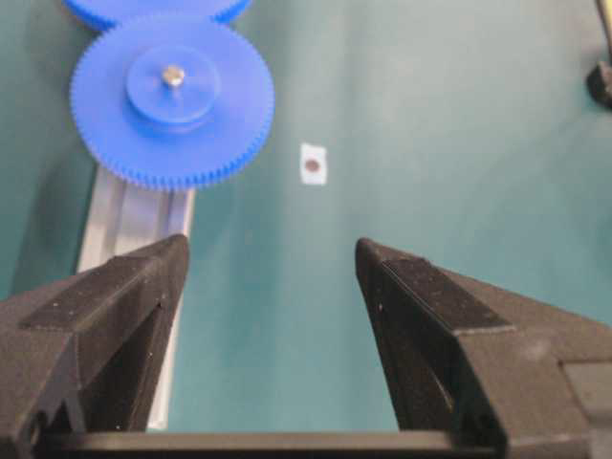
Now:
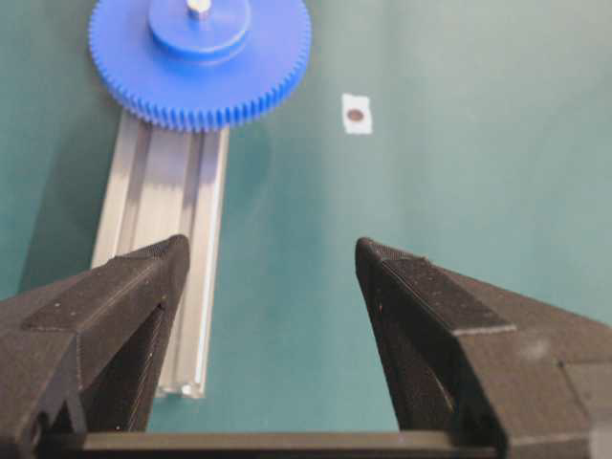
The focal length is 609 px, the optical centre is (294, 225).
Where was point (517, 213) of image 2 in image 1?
[449, 263]
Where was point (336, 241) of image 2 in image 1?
[288, 286]
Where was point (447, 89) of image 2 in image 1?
[396, 142]
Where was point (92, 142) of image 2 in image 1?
[70, 184]
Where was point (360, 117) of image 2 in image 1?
[317, 167]
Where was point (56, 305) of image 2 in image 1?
on the gripper
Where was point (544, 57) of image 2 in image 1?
[486, 113]
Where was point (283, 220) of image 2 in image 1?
[243, 265]
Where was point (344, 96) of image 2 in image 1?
[303, 146]
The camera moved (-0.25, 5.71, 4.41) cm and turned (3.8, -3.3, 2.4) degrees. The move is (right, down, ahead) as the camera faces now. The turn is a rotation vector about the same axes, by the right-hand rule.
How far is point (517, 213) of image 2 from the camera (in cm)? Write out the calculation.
Match in image 1: (449, 263)
Lens distortion: small
Corrected for the turn = (449, 263) rotated by (-3.8, 3.3, -2.4) degrees = (490, 297)
Disparity in y = 297 − 213 = 84 px
Pixels from centre = 297 − 225 = 72 px
Depth = (focal length × move down − pixels from centre × move ahead) ÷ disparity = (609 × 5.71 − 72 × 4.41) ÷ 84 = (3477.39 − 317.52) ÷ 84 = 3159.87 ÷ 84 = 37.6 cm
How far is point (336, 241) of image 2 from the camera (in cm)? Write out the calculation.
Match in image 1: (288, 286)
Lens distortion: small
Corrected for the turn = (288, 286) rotated by (-3.8, 3.3, -2.4) degrees = (327, 327)
Disparity in y = 327 − 241 = 86 px
Pixels from centre = 327 − 225 = 102 px
Depth = (focal length × move down − pixels from centre × move ahead) ÷ disparity = (609 × 5.71 − 102 × 4.41) ÷ 86 = (3477.39 − 449.82) ÷ 86 = 3027.57 ÷ 86 = 35.2 cm
